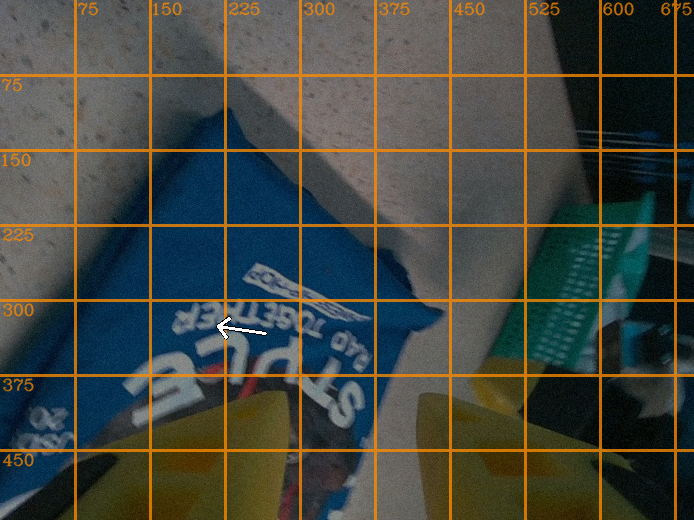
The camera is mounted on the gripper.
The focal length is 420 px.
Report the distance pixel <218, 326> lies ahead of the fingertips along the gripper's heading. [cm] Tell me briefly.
Roughly 9.7 centimetres.
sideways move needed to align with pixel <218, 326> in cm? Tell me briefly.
From here, 6.5 centimetres left.
